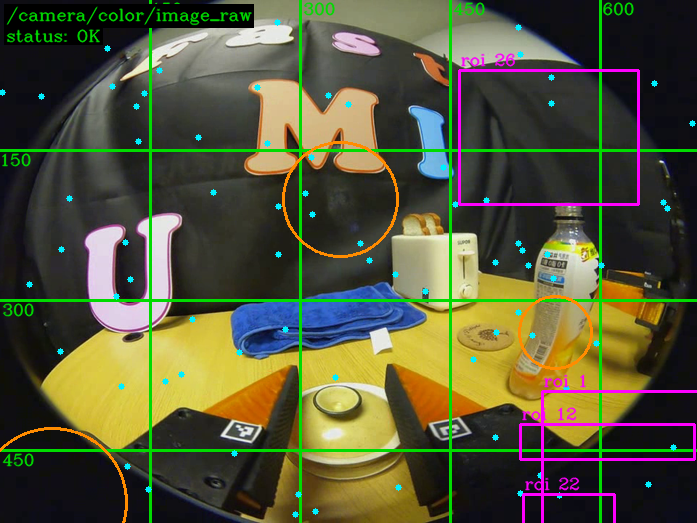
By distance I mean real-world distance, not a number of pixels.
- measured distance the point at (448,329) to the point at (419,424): 35.3 centimetres.
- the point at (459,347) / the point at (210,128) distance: 75.6 centimetres.
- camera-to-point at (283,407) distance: 8.6 centimetres.
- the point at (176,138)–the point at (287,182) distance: 35.4 centimetres.
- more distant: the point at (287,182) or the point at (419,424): The point at (287,182).
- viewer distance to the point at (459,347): 30.7 centimetres.
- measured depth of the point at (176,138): 40.0 centimetres.
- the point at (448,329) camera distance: 37.9 centimetres.
